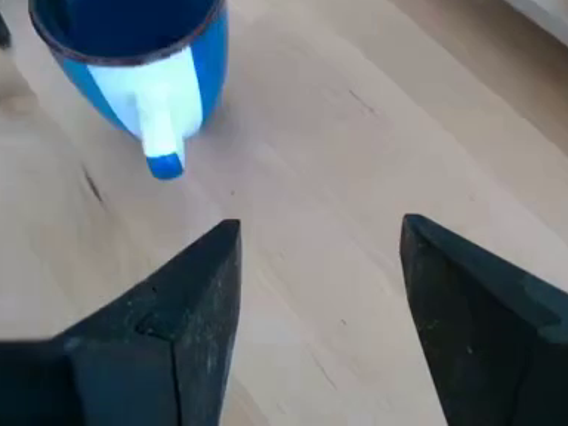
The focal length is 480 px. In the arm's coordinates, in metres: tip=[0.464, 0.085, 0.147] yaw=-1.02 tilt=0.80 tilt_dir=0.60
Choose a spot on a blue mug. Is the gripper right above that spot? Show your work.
Blue mug: pixel (133, 30)
Where the gripper would land: (309, 324)
Error right in the picture ~ -0.094 m
Error up in the picture ~ 0.148 m
Picture right, in the arm's axes = (cos(yaw), sin(yaw)) = (cos(-1.02), sin(-1.02)) = (0.523, -0.852)
Picture up, in the arm's axes = (-sin(yaw), cos(yaw)) = (0.852, 0.523)
Move = error right * picture right + error up * picture up = -0.094 * (0.523, -0.852) + 0.148 * (0.852, 0.523) = (0.077, 0.157) m
Goal = tip + move = (0.464, 0.085) + (0.077, 0.157) = (0.541, 0.242) m
Distance to move = sqrt(0.077**2 + 0.157**2) = 0.175 m
Lined up (within 0.02 m)? 0.175 >= 0.02, so no
